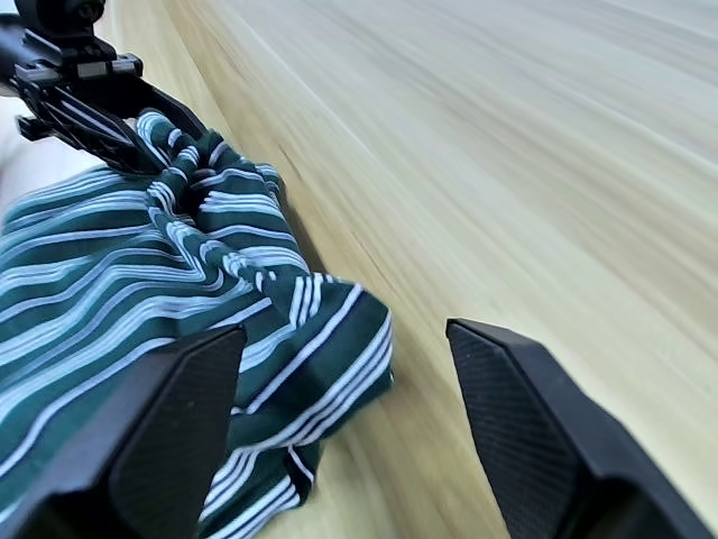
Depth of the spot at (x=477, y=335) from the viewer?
8.2 cm.

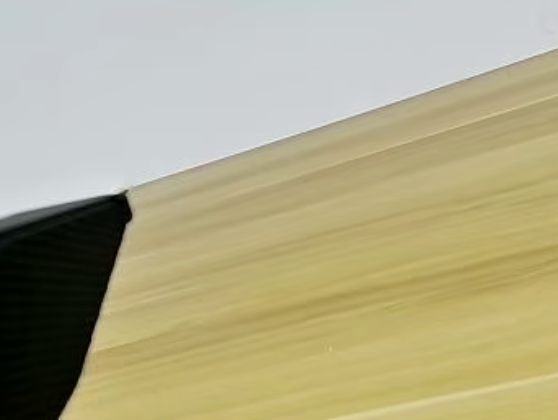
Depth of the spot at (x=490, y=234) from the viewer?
34.3 cm.

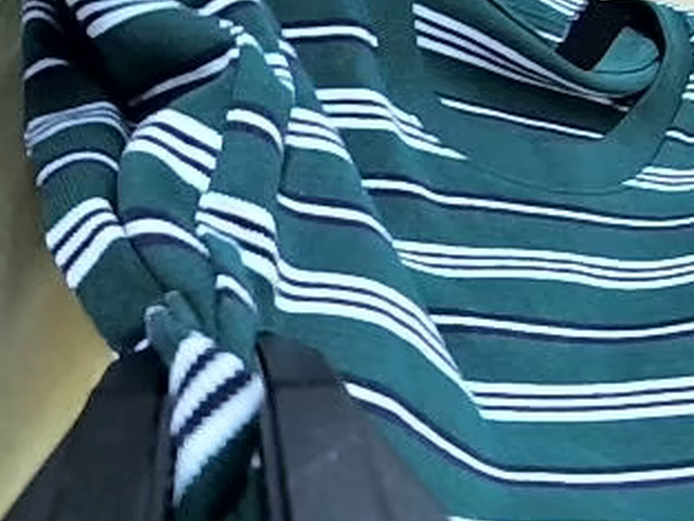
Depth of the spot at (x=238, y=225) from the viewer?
11.4 cm.

